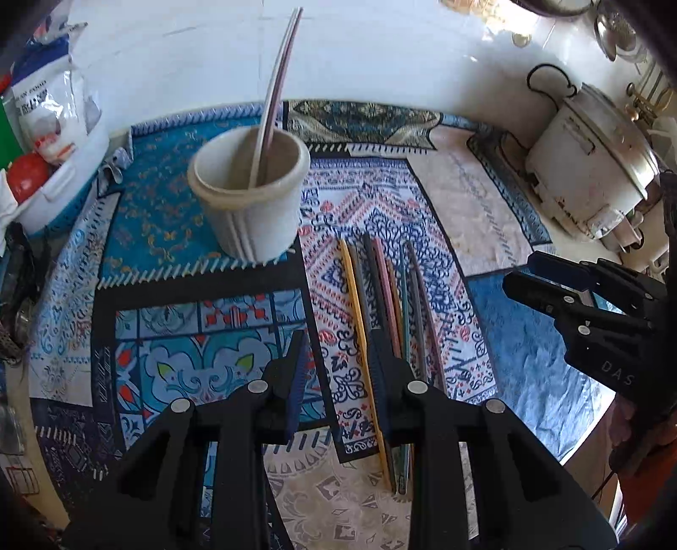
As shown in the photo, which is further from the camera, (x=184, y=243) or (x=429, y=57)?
(x=429, y=57)

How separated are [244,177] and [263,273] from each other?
0.291 feet

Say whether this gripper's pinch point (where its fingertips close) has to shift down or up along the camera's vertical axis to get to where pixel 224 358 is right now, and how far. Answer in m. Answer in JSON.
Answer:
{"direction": "down", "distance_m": 0.036}

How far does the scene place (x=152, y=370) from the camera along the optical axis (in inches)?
6.75

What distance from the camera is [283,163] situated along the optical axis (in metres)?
0.195

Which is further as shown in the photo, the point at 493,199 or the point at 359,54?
the point at 493,199

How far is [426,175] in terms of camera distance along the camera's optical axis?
34.0cm

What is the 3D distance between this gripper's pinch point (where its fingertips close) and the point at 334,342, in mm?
89

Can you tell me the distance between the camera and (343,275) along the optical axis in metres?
0.246

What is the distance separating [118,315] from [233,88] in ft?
1.027

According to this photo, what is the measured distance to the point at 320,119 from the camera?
1.098 ft

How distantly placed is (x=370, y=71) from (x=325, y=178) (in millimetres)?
181

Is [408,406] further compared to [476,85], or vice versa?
[476,85]

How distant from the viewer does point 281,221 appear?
197mm

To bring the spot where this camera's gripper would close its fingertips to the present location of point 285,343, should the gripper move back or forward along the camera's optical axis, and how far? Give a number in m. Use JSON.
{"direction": "forward", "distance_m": 0.078}

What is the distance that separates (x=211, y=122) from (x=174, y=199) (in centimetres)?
13.1

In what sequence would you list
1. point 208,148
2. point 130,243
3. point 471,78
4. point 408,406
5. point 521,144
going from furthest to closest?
point 521,144 → point 471,78 → point 130,243 → point 208,148 → point 408,406

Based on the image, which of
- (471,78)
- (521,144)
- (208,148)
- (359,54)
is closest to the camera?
(208,148)

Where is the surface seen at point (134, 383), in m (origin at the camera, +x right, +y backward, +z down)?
(-0.181, -0.162, 0.098)

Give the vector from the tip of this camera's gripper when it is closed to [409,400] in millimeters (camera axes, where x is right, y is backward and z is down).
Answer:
(23, 56, 6)

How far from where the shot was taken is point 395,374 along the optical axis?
0.087m

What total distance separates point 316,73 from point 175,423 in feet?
1.267

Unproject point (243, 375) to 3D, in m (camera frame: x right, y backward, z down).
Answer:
(-0.077, -0.189, 0.083)

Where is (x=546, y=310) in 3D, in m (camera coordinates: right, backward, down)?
(0.127, -0.120, 0.023)

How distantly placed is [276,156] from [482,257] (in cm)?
26.2

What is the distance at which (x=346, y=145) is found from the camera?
0.339m

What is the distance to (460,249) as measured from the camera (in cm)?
28.9
